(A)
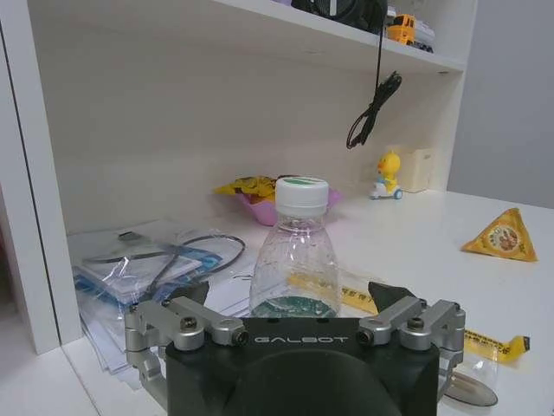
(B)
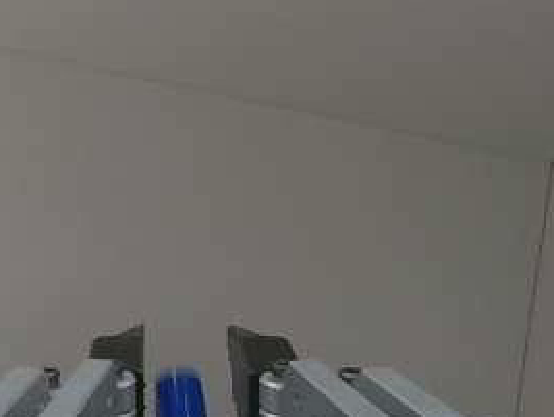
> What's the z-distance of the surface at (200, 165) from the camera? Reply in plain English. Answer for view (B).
Judging by eye, the surface at (200, 165) is 0.384 metres from the camera.
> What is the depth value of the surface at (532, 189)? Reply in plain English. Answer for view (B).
From where the picture was taken, the surface at (532, 189) is about 0.388 metres away.
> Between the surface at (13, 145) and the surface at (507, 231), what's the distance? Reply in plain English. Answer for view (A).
The surface at (13, 145) and the surface at (507, 231) are 0.627 metres apart.
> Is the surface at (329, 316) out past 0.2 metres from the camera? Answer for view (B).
Yes.
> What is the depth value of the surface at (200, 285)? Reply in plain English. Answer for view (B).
From the lens, the surface at (200, 285) is about 0.376 metres away.
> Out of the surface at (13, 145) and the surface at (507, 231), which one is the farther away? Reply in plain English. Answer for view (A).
Checking the surface at (13, 145) against the surface at (507, 231), the farther from the camera turns out to be the surface at (507, 231).
